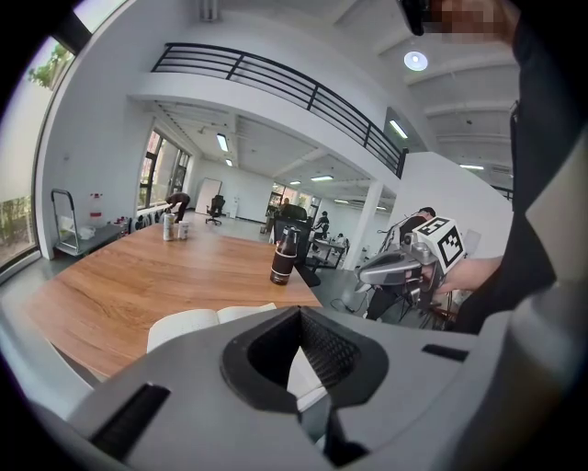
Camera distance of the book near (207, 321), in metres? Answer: It's 0.259 metres away.
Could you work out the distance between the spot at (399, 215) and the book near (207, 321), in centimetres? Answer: 411.6 centimetres or so.
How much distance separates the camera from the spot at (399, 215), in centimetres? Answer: It's about 311.0 centimetres away.
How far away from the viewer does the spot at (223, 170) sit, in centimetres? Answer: About 510.5 centimetres from the camera.
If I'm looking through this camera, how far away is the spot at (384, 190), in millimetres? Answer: I'd say 3362 millimetres.
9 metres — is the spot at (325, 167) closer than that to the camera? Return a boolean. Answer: true
